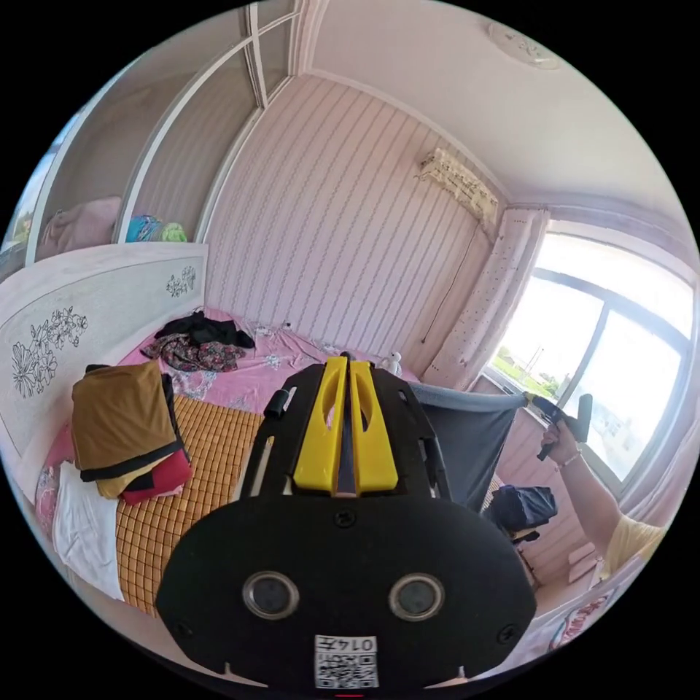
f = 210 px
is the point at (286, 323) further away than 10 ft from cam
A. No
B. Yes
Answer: A
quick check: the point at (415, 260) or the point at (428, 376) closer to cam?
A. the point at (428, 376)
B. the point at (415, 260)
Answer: B
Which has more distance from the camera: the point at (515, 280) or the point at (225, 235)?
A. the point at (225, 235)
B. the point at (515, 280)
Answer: B
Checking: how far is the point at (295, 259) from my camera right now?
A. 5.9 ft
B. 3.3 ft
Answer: A
